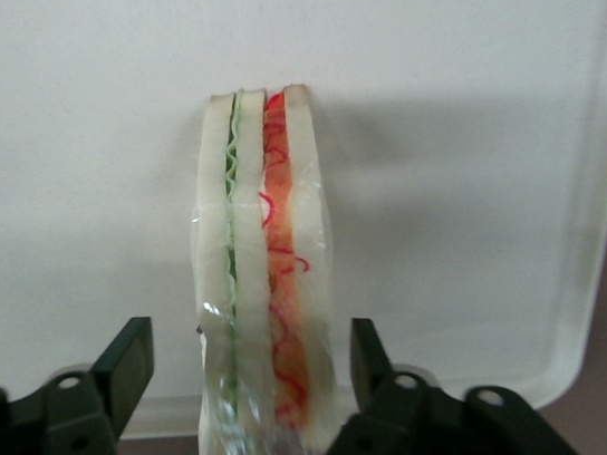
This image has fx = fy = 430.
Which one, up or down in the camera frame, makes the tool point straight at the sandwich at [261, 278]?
Up.
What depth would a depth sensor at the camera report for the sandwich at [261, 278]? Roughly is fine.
15 cm.
